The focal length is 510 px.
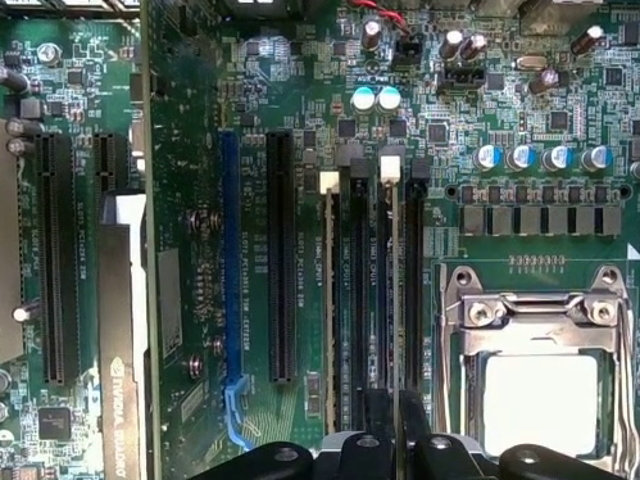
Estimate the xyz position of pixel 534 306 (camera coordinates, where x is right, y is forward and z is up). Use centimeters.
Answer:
(8.0, 18.2, -2.5)

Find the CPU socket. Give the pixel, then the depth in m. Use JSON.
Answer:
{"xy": [536, 388], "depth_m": 0.180}

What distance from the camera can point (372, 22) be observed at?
0.174 metres

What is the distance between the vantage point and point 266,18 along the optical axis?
0.614 ft

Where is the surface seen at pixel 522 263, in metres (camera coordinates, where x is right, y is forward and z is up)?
(0.076, 0.185, -0.009)

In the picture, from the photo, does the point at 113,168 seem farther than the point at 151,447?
Yes

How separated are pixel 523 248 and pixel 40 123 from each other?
0.185m

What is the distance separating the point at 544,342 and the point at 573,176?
2.48 inches

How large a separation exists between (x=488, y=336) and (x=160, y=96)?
0.135 m

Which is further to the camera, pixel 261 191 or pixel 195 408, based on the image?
pixel 261 191

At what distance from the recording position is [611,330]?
0.592ft

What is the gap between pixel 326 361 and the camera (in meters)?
0.188

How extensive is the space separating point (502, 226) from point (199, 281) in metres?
0.107

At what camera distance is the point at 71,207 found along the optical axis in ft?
0.623

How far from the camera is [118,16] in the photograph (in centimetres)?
18.9

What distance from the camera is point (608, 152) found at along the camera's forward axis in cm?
17.6

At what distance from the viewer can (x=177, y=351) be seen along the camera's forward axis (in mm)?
133

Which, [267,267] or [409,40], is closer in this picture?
[409,40]
